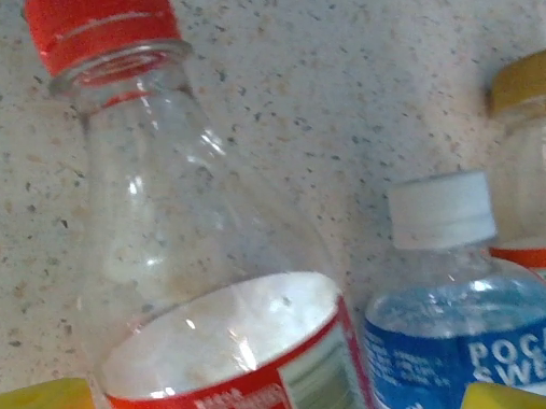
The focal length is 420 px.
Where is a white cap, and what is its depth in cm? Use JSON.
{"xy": [438, 212], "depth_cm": 12.1}
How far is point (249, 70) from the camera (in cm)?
13.8
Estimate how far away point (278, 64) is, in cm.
14.2
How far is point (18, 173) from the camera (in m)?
0.112
